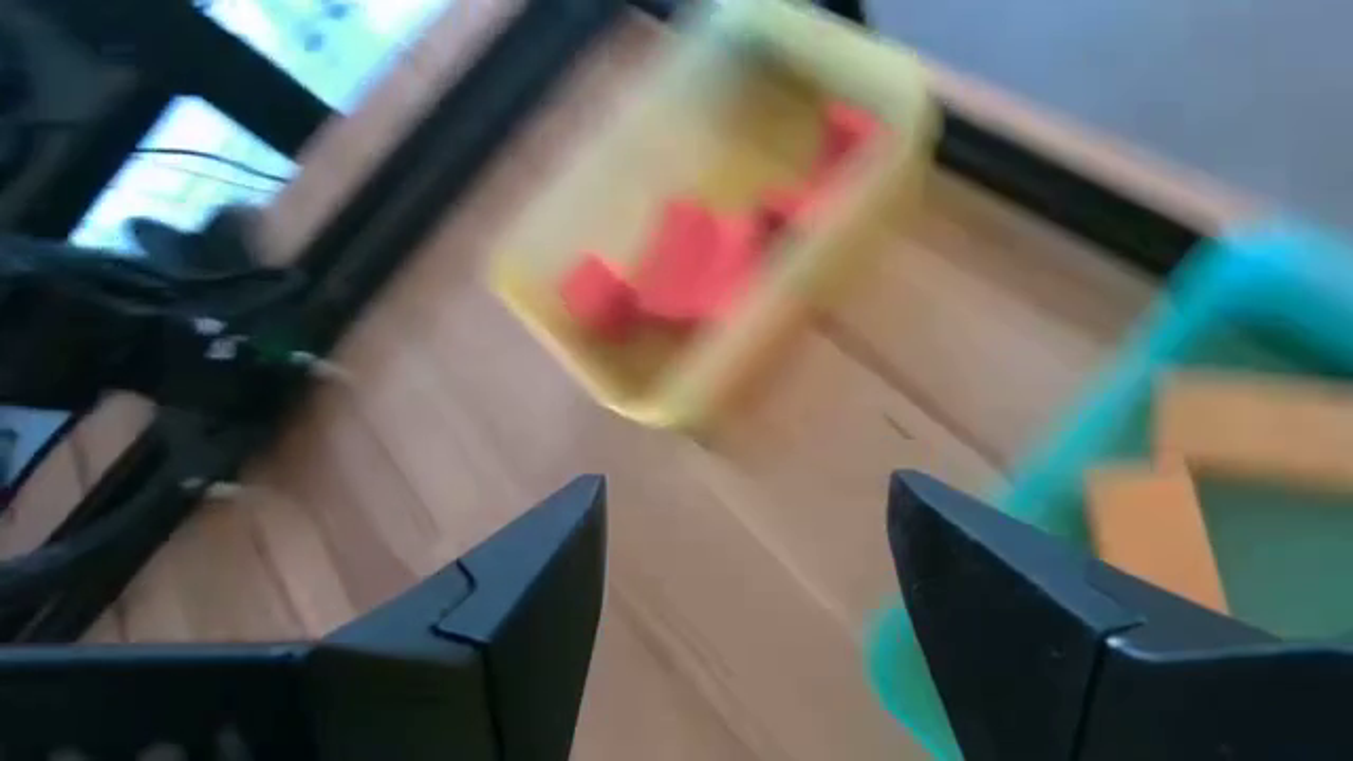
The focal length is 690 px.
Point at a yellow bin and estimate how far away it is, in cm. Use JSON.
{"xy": [711, 136], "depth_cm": 37.5}
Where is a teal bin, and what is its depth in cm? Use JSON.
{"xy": [1252, 313], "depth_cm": 23.7}
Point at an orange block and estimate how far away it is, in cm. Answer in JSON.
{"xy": [1148, 529], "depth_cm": 21.7}
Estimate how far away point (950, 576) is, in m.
0.085
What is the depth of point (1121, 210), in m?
0.270
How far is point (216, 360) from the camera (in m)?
0.416
